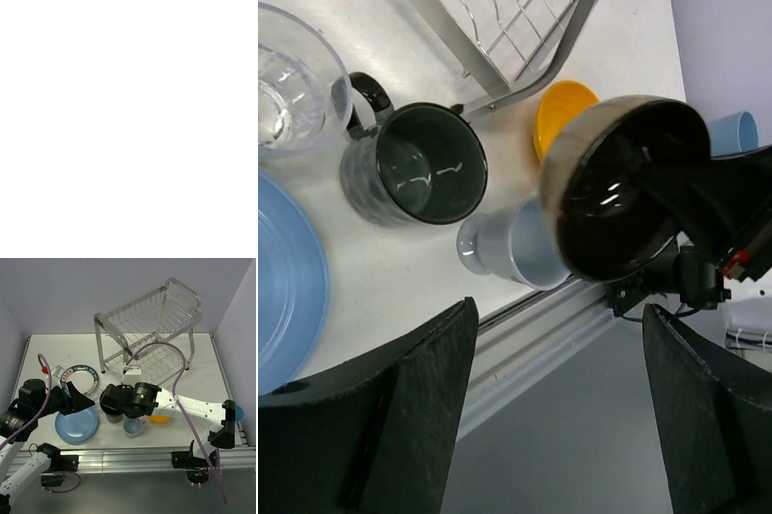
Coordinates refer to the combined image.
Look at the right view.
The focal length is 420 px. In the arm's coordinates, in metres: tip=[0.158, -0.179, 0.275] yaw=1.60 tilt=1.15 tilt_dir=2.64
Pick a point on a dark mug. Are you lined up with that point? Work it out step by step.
Dark mug: pixel (418, 177)
Where the gripper would land, going straight down: (327, 286)
Gap right in the picture: about 0.077 m
Gap up in the picture: about 0.098 m
Picture right, in the arm's axes = (cos(yaw), sin(yaw)) = (cos(1.60), sin(1.60)) = (-0.029, 1.000)
Picture up, in the arm's axes = (-sin(yaw), cos(yaw)) = (-1.000, -0.029)
Move = gap right * picture right + gap up * picture up = 0.077 * (-0.029, 1.000) + 0.098 * (-1.000, -0.029) = (-0.100, 0.074) m
Target = tip + move = (0.158, -0.179) + (-0.100, 0.074) = (0.058, -0.105) m
Length of the move = sqrt((-0.100)^2 + 0.074^2) = 0.124 m
Lined up (within 0.02 m)? 0.124 >= 0.02, so no
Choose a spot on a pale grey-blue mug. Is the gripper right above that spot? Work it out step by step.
Pale grey-blue mug: pixel (507, 244)
Where the gripper would land, going straight down: (327, 286)
Gap right in the picture: about 0.114 m
Gap up in the picture: about 0.036 m
Picture right, in the arm's axes = (cos(yaw), sin(yaw)) = (cos(1.60), sin(1.60)) = (-0.029, 1.000)
Picture up, in the arm's axes = (-sin(yaw), cos(yaw)) = (-1.000, -0.029)
Move = gap right * picture right + gap up * picture up = 0.114 * (-0.029, 1.000) + 0.036 * (-1.000, -0.029) = (-0.039, 0.113) m
Target = tip + move = (0.158, -0.179) + (-0.039, 0.113) = (0.119, -0.066) m
Length of the move = sqrt((-0.039)^2 + 0.113^2) = 0.120 m
Lined up (within 0.02 m)? 0.120 >= 0.02, so no
